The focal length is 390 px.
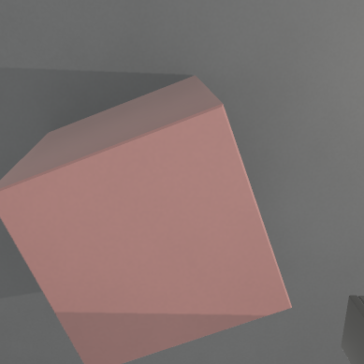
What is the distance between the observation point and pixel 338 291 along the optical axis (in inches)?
4.95

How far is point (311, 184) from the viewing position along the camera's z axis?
112 millimetres

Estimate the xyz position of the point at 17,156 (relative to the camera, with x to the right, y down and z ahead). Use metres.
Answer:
(-0.044, -0.007, 0.102)

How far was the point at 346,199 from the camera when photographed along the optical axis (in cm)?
11.4

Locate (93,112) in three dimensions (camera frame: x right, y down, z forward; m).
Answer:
(-0.023, -0.018, 0.099)

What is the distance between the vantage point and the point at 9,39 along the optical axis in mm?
91

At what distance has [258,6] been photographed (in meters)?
0.093

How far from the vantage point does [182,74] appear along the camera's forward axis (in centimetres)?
9.7

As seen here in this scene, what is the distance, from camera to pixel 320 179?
0.111m

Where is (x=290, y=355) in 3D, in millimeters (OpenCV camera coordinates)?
(35, 56, 134)

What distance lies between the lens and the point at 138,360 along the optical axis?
13.1 cm

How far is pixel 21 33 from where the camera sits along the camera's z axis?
3.57 inches
